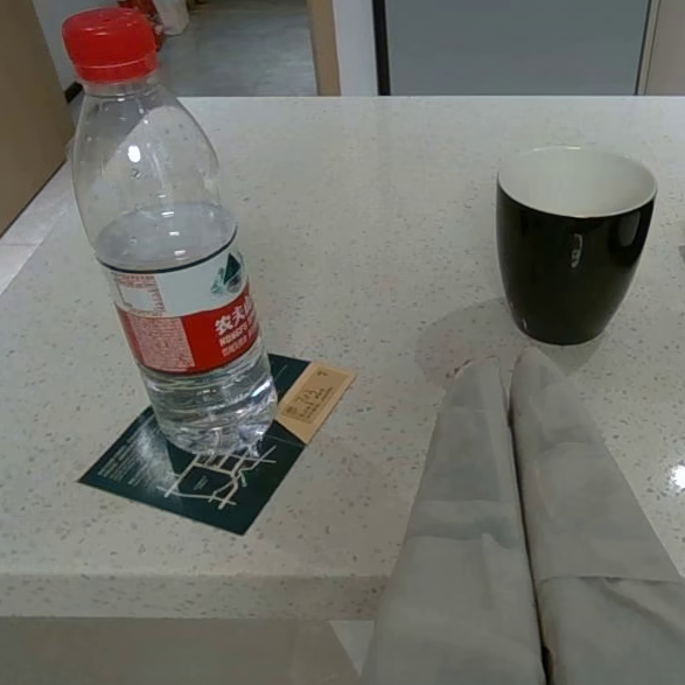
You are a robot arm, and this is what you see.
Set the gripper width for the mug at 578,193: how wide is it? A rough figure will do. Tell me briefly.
The estimated width of the mug at 578,193 is 83 mm.
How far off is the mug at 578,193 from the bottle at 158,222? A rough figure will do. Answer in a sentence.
Going straight from the bottle at 158,222 to the mug at 578,193 covers 271 mm.
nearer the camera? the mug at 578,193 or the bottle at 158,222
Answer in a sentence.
From the camera's viewpoint, the closer of the mug at 578,193 and the bottle at 158,222 is the bottle.
